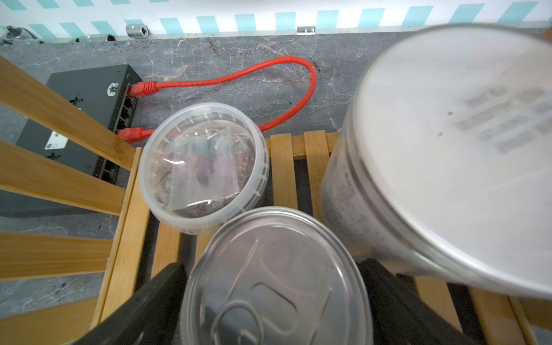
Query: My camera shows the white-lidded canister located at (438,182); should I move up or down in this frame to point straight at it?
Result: Direction: up.
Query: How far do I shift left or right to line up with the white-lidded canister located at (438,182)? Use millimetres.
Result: About 47 millimetres to the right.
